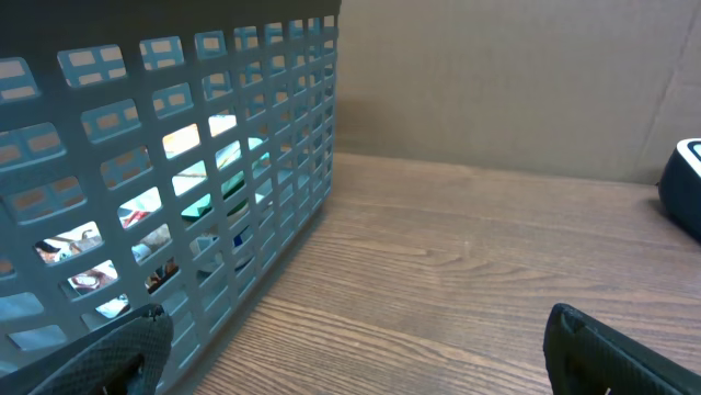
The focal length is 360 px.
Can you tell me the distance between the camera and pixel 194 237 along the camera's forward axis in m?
0.227

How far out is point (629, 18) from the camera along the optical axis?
0.450 m

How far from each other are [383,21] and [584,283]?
1.516ft

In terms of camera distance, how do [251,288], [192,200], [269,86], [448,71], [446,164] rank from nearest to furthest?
[192,200]
[269,86]
[251,288]
[448,71]
[446,164]

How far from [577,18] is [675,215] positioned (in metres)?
0.281

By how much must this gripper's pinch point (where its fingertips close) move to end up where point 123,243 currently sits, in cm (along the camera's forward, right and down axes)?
(8.3, -11.5, -1.1)

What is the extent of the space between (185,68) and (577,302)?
36.6cm

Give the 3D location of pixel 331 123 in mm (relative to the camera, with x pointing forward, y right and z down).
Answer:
(417, -25, -88)

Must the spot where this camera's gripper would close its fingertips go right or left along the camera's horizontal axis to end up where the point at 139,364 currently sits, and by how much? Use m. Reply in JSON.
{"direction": "left", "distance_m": 0.048}

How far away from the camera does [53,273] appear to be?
0.152 metres

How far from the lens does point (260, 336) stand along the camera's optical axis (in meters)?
0.306

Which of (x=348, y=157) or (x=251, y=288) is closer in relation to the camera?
(x=251, y=288)

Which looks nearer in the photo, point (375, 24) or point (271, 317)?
point (271, 317)

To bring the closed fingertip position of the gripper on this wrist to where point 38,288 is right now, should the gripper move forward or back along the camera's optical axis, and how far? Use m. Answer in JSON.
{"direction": "forward", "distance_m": 0.053}

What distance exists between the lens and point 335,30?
13.96 inches

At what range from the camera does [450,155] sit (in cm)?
62.4

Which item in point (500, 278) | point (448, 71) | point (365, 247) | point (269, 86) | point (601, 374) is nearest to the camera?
point (601, 374)

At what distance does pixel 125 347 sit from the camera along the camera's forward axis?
76mm

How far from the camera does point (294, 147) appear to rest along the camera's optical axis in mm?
340

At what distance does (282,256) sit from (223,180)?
0.581 feet

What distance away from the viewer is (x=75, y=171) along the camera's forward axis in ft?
0.491

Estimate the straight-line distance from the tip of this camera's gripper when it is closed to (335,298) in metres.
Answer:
0.254

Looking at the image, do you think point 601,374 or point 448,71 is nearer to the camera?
point 601,374

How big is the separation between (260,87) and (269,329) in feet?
0.667

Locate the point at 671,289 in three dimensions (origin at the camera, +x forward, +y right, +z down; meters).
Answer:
(0.335, 0.305, 0.086)

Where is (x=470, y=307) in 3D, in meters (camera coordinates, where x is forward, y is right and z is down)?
(0.325, 0.108, 0.100)

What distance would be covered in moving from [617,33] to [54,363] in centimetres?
61.7
